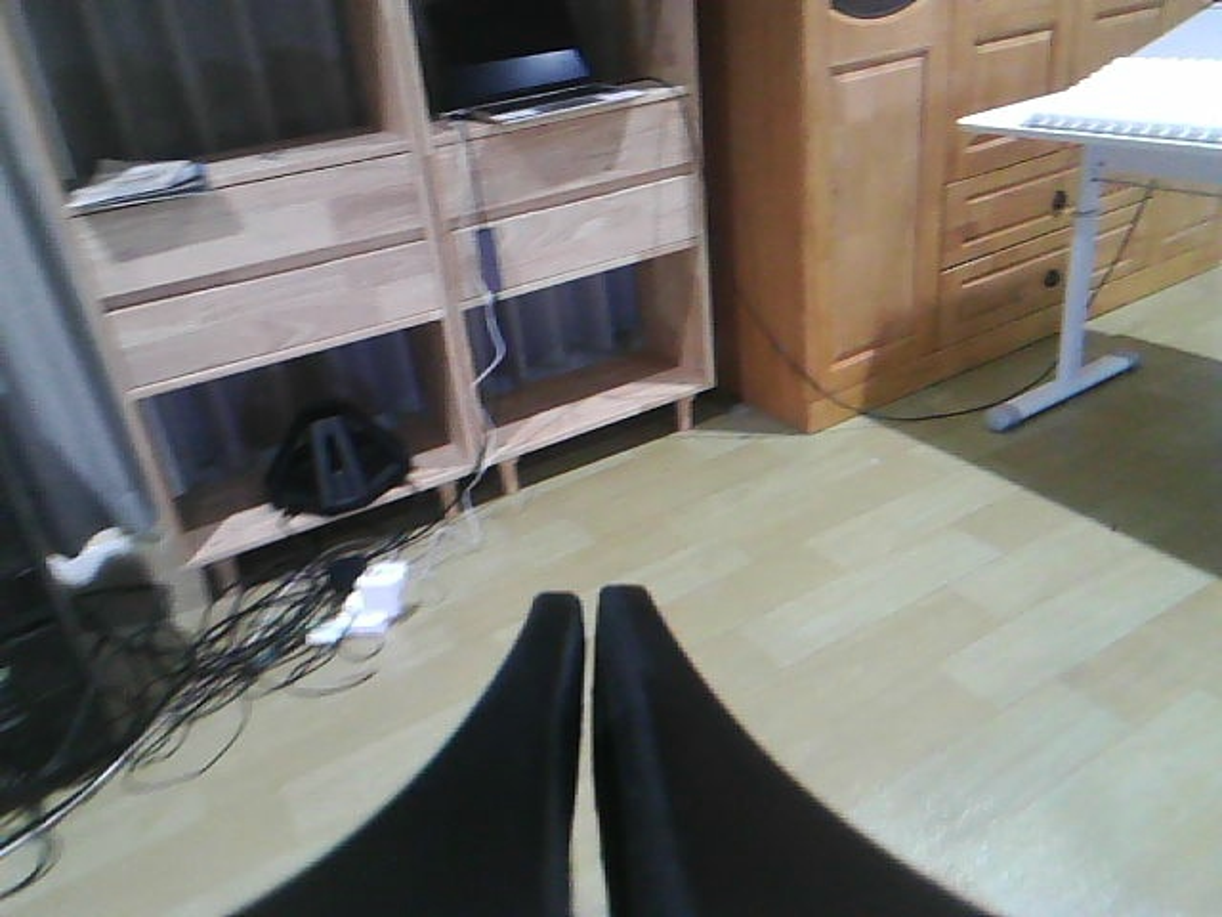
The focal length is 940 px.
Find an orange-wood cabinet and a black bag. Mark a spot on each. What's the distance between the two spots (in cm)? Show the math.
Orange-wood cabinet: pixel (860, 190), depth ≈ 194.4 cm
Black bag: pixel (333, 461), depth ≈ 182.0 cm
Difference in the image plane ≈ 118.2 cm
Depth difference = 194.4 - 182.0 = 12.4 cm
Straight-line distance = √(difference in the image plane² + depth difference²) = √(118.2² + 12.4²) = 118.8 cm
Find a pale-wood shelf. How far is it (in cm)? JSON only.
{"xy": [287, 268], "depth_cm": 162.1}
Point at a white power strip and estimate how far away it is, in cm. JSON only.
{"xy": [361, 595], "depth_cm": 167.7}
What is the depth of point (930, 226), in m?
2.084
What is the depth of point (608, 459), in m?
2.124
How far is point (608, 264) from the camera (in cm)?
191.1
